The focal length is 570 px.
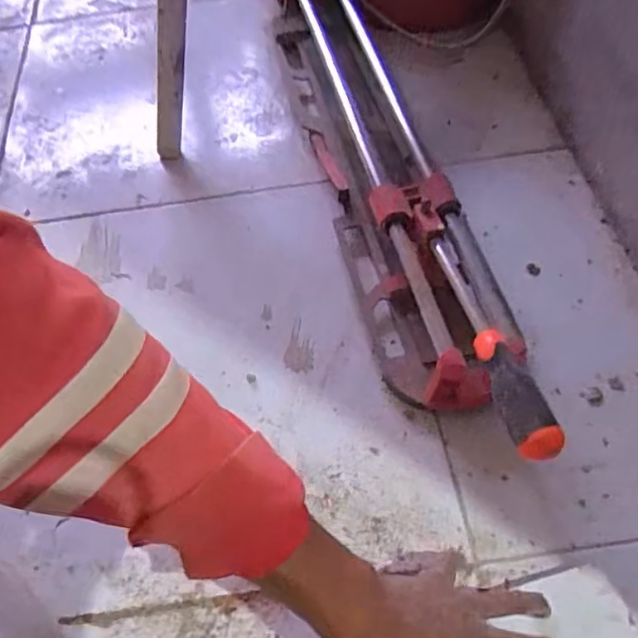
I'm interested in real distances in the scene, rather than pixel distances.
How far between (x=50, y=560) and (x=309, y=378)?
0.975 ft

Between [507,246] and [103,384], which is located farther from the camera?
[507,246]

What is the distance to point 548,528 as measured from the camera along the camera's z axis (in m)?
0.48

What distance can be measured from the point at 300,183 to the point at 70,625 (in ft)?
1.86

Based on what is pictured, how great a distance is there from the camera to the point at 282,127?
0.85 metres

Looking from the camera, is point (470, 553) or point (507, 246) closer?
point (470, 553)

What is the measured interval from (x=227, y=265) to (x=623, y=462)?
1.543ft

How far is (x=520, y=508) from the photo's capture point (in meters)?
0.49

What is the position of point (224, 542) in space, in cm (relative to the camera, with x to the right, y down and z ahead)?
(-5.0, 12.0, 28.4)

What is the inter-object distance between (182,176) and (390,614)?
668mm

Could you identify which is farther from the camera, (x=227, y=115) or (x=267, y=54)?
(x=267, y=54)

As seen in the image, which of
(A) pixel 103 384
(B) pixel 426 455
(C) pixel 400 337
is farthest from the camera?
(C) pixel 400 337

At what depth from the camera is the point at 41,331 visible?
0.24 meters

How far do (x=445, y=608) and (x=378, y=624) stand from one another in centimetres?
5.8

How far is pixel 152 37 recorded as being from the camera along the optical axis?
3.443 feet

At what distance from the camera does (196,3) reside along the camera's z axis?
103.1 cm

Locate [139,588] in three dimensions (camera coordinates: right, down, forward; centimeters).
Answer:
(-15.5, 23.5, 45.6)

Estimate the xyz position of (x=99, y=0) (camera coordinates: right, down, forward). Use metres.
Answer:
(-0.403, -0.559, 1.125)

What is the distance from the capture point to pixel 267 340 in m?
0.62

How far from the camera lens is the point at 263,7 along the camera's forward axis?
1074 millimetres

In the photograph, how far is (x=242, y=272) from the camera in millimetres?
690

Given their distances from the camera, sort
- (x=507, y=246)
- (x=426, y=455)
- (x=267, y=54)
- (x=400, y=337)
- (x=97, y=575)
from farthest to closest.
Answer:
(x=267, y=54) → (x=507, y=246) → (x=400, y=337) → (x=426, y=455) → (x=97, y=575)

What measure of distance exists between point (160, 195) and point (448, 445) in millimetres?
508
